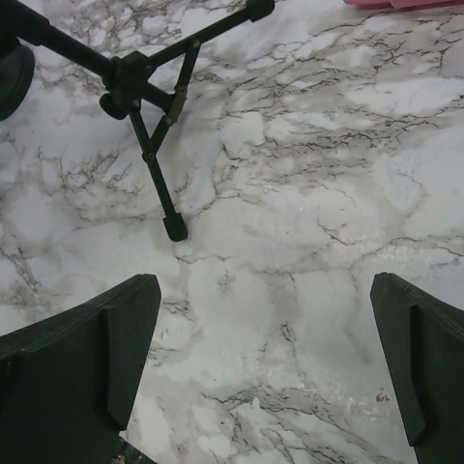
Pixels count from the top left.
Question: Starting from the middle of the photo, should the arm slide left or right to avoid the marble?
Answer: left

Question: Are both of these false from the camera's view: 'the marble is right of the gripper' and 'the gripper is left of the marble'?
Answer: no

